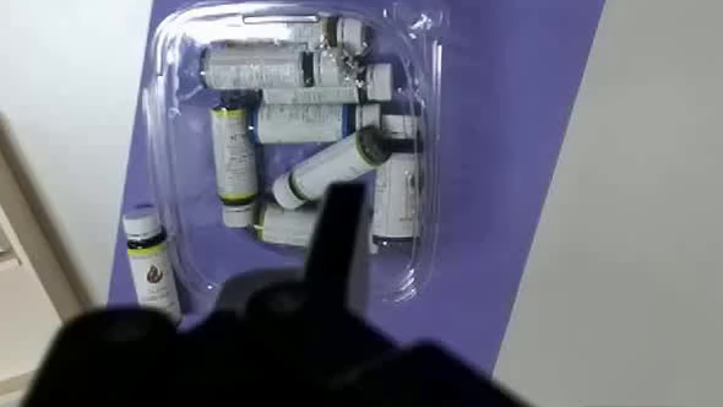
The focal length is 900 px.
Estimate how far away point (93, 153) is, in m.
0.57
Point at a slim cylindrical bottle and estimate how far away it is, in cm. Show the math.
Position in the image: (230, 125)
Endpoints: (228, 100), (242, 227)
Size in the image = sqrt((242 - 228)^2 + (227 - 100)^2) = 128 px
Real size: about 8.0 cm
Distance from the camera = focal length * real size / size in the image = 900 * 8.0 / 128 = 56.2 cm
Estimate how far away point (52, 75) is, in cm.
55.2
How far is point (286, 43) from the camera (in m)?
0.52
